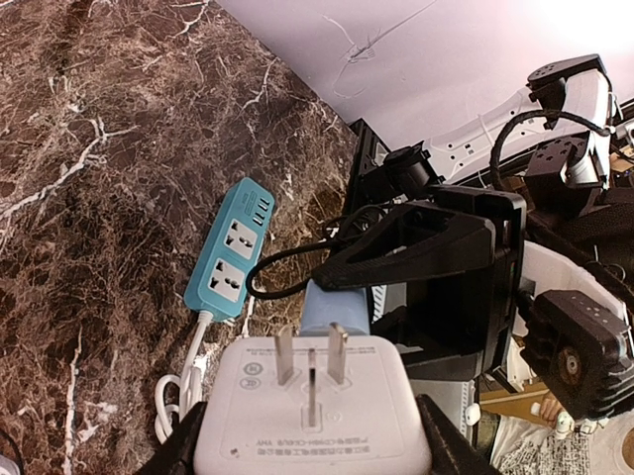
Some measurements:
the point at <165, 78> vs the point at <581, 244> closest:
point at <581, 244>
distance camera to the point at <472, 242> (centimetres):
13.5
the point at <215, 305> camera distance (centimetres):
29.5
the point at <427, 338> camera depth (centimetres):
16.9
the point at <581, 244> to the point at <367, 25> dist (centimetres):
59.4
